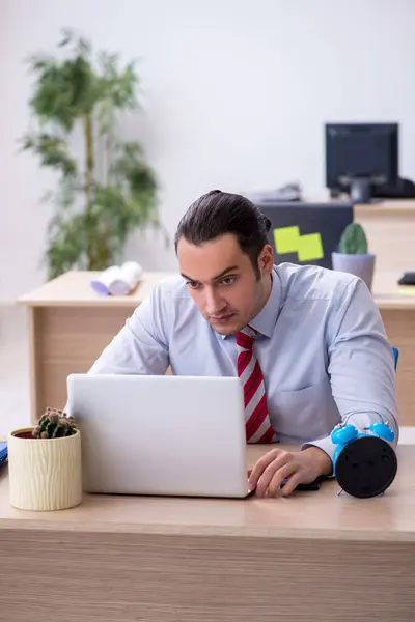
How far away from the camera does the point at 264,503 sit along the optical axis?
64.1 inches

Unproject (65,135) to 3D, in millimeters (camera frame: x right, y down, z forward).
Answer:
(-1072, -1331, 7816)

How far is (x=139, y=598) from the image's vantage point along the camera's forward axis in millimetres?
1555

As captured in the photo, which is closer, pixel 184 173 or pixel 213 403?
pixel 213 403

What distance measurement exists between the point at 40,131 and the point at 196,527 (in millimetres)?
6687

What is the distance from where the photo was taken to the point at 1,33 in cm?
784

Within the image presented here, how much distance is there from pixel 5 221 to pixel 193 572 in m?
6.84

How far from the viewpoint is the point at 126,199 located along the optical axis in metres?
7.47

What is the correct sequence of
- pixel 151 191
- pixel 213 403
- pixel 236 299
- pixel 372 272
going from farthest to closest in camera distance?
pixel 151 191 → pixel 372 272 → pixel 236 299 → pixel 213 403

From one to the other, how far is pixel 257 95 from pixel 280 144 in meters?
0.40

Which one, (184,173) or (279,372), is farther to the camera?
(184,173)

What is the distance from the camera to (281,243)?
11.9 feet

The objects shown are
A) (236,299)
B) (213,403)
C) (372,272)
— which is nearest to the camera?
(213,403)

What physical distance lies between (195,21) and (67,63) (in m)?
1.08

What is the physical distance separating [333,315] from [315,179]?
5.89 metres

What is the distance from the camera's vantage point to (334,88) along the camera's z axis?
767 cm

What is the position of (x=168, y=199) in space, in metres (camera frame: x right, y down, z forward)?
(-0.30, -0.86, 7.95)

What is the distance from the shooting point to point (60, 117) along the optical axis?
723 cm

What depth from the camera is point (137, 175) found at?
24.7 ft

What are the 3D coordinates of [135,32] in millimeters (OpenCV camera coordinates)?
(-537, -2075, 7691)

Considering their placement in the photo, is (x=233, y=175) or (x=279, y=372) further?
(x=233, y=175)

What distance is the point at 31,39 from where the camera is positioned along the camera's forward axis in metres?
7.84

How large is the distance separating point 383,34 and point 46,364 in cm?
472
